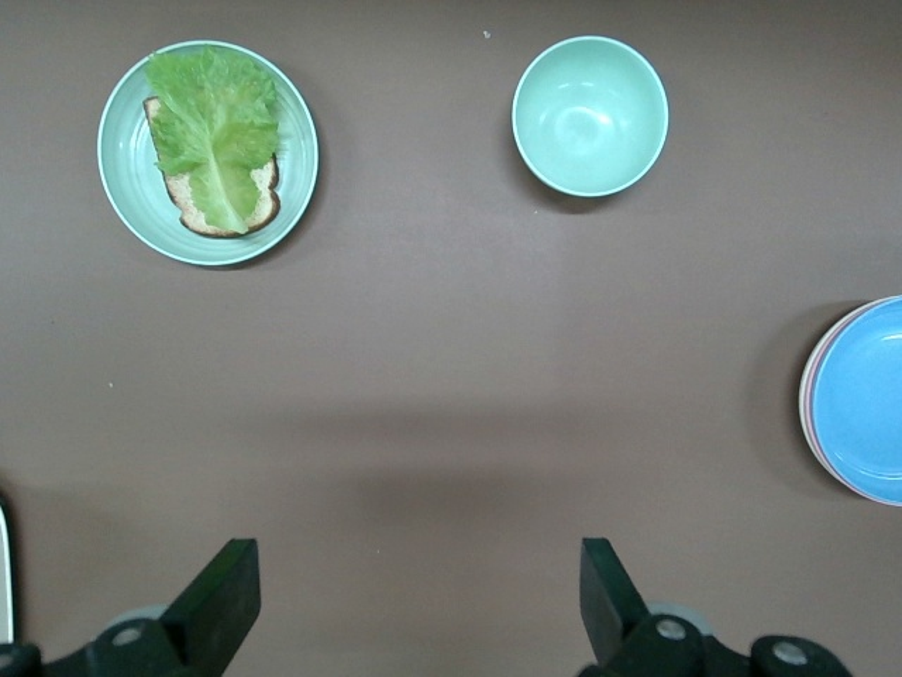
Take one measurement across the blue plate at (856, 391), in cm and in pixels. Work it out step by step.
Real size ≈ 16.7 cm
Edge pixels: (856, 316), (856, 491)
Size in the image = 491 − 316 = 175 px
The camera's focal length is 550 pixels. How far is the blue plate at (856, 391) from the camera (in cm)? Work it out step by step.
Distance = focal length × real size ÷ size in the image = 550 × 16.7 ÷ 175 = 52.5 cm
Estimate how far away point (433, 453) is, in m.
0.54
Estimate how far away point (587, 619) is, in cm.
14.3
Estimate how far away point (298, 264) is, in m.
0.52
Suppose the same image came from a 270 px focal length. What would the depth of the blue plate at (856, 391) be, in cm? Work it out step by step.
Distance = focal length × real size ÷ size in the image = 270 × 16.7 ÷ 175 = 25.8 cm
